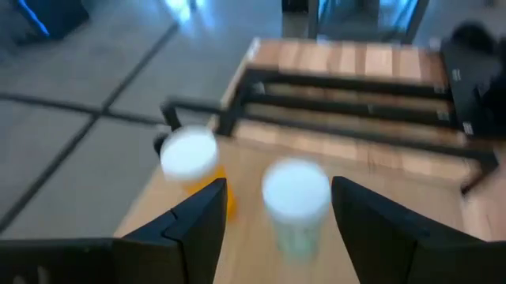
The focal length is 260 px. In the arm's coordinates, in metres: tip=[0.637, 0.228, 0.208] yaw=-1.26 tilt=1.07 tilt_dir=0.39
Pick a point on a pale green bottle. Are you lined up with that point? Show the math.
Pale green bottle: pixel (295, 193)
Spot straight below the gripper: (279, 189)
Offset right in the picture ≈ 0.005 m
Offset up in the picture ≈ -0.009 m
Picture right, in the arm's axes = (cos(yaw), sin(yaw)) = (cos(-1.26), sin(-1.26)) = (0.306, -0.952)
Picture up, in the arm's axes = (-sin(yaw), cos(yaw)) = (0.952, 0.306)
Move = offset right × picture right + offset up × picture up = 0.005 × (0.306, -0.952) + (-0.009) × (0.952, 0.306) = (-0.007, -0.008) m
New position = tip + move = (0.637, 0.228) + (-0.007, -0.008) = (0.630, 0.220) m
Distance to move = √((-0.007)² + (-0.008)²) = 0.011 m
Lined up (within 0.02 m)? 0.011 < 0.02, so yes
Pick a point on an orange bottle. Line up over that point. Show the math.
Orange bottle: pixel (190, 155)
Spot straight below the gripper: (279, 189)
Offset right in the picture ≈ -0.037 m
Offset up in the picture ≈ 0.012 m
Picture right, in the arm's axes = (cos(yaw), sin(yaw)) = (cos(-1.26), sin(-1.26)) = (0.306, -0.952)
Picture up, in the arm's axes = (-sin(yaw), cos(yaw)) = (0.952, 0.306)
Move = offset right × picture right + offset up × picture up = -0.037 × (0.306, -0.952) + 0.012 × (0.952, 0.306) = (0.000, 0.039) m
New position = tip + move = (0.637, 0.228) + (0.000, 0.039) = (0.637, 0.267) m
Distance to move = √(0.000² + 0.039²) = 0.039 m
Lined up before the move (within 0.02 m)? 0.039 ≥ 0.02, so no
